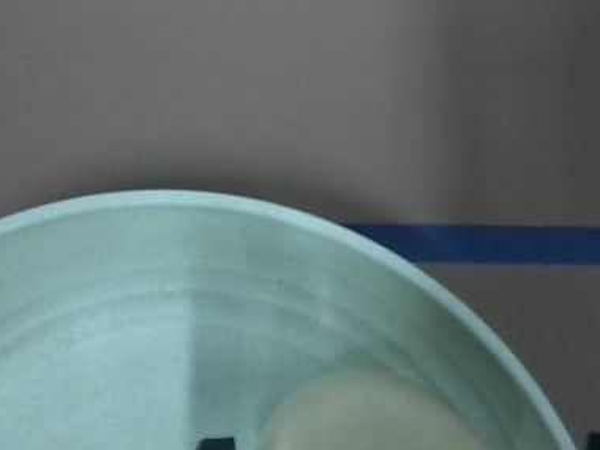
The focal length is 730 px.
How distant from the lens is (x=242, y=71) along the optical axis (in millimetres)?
191

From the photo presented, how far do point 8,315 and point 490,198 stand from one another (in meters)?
0.121

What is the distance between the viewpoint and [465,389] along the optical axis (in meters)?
0.167

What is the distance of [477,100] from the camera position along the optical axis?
0.615ft

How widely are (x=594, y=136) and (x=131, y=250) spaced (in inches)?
4.73

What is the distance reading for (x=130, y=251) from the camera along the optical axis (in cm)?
17.5

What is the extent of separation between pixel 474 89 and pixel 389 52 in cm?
2.4

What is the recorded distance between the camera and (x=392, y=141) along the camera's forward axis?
188 mm

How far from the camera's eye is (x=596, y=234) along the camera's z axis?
0.183 metres

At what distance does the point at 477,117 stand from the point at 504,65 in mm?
16

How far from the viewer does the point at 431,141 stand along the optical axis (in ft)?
0.614

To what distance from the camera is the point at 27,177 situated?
7.54 inches

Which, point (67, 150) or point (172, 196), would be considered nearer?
point (172, 196)

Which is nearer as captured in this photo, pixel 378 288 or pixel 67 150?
pixel 378 288

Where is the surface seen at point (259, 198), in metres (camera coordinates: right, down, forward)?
(-0.010, -0.007, 0.188)

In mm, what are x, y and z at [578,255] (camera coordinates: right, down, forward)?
(72, 8, 183)

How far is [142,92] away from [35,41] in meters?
0.031

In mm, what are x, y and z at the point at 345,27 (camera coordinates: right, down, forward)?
(12, -52, 190)

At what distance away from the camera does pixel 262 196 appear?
0.188 meters

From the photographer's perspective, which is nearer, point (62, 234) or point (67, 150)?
point (62, 234)

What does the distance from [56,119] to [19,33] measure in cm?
2.5
